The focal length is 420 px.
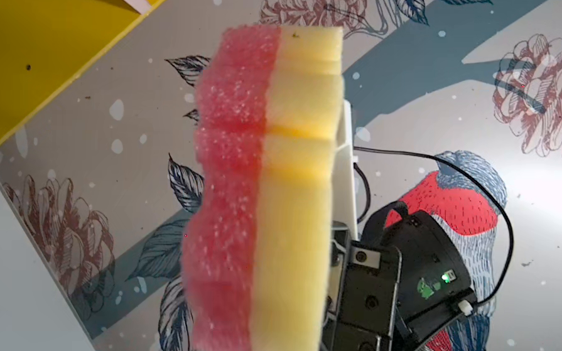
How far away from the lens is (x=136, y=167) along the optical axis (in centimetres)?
71.9

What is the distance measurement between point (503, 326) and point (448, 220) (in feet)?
0.54

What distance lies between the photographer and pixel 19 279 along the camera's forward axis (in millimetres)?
591

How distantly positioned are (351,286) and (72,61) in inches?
12.62

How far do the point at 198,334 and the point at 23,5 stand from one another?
38.7cm

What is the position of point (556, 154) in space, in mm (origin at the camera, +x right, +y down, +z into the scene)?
(378, -33, 703)

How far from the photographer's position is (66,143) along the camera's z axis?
0.72 meters

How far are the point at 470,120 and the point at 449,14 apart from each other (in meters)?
0.15

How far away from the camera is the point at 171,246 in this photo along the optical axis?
732 millimetres

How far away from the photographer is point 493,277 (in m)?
0.72

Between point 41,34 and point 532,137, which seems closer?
point 41,34

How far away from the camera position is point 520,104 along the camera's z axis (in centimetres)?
69.5

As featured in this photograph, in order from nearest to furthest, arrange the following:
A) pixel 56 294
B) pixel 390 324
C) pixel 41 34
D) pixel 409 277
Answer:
1. pixel 390 324
2. pixel 409 277
3. pixel 41 34
4. pixel 56 294

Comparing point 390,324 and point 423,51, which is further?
point 423,51

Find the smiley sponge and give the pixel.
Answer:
(268, 193)

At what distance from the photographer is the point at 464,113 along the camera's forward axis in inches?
27.49

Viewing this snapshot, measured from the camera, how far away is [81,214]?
731 mm

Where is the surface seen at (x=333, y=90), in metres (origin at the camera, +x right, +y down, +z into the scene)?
(0.014, -0.024, 0.128)
